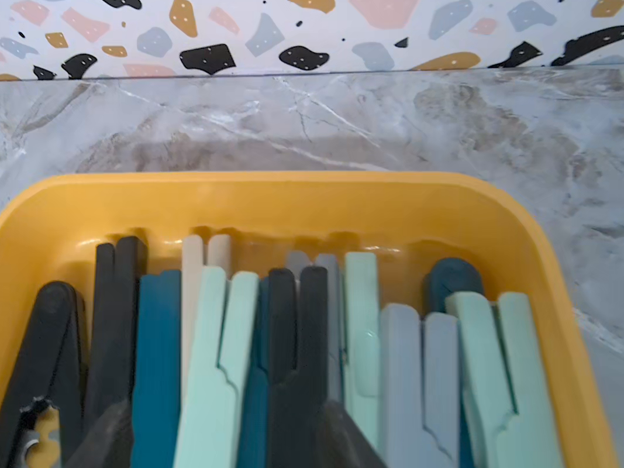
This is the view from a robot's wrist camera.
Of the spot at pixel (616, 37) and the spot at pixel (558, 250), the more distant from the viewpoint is the spot at pixel (616, 37).
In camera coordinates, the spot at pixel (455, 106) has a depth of 37 centimetres.
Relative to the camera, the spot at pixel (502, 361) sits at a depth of 24 centimetres.
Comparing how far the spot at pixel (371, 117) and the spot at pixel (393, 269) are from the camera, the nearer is the spot at pixel (393, 269).
